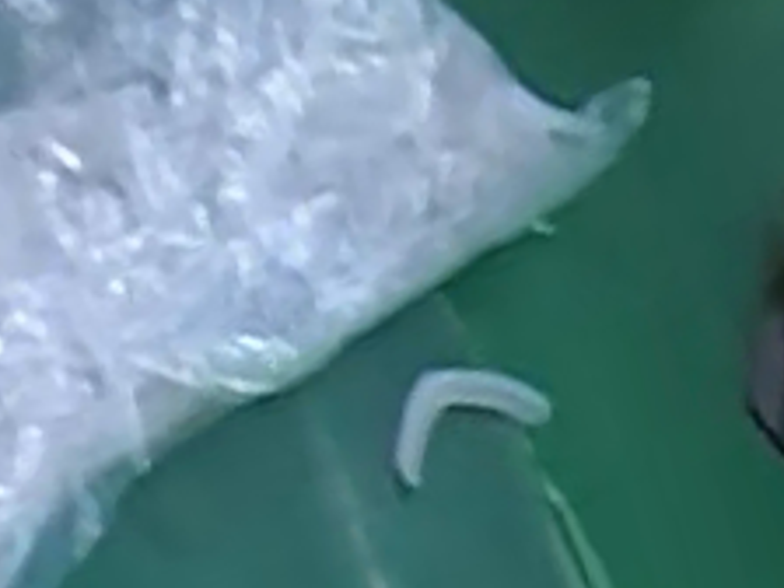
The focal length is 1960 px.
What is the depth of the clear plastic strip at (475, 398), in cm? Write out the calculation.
Edges: (394, 476), (548, 399)
Physical span ≈ 4.4 cm
Apparent span = sqrt((548 - 394)^2 + (476 - 399)^2) = 172 px
Depth = focal length * physical span / apparent span = 1960 * 4.4 / 172 = 50.1 cm
